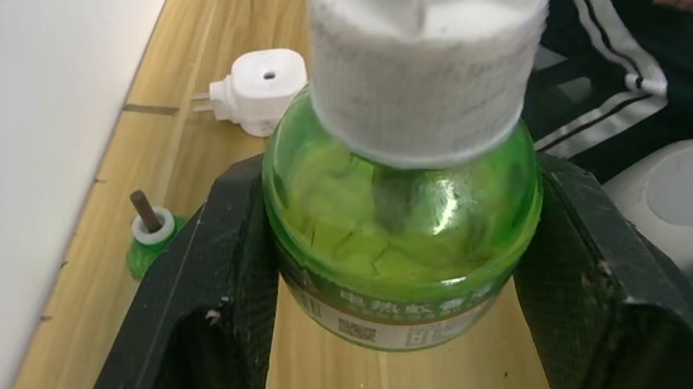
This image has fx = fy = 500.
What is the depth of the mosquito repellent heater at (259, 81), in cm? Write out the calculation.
True span ~ 6.7 cm
Opposite edges: (231, 121), (283, 48)
Span in the image = sqrt((283 - 231)**2 + (121 - 48)**2) = 90 px
Distance from the camera = focal length * true span / span in the image = 500 * 6.7 / 90 = 37.2 cm
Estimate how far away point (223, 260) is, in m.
0.06
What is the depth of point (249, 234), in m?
0.07
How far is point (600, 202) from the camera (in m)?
0.07
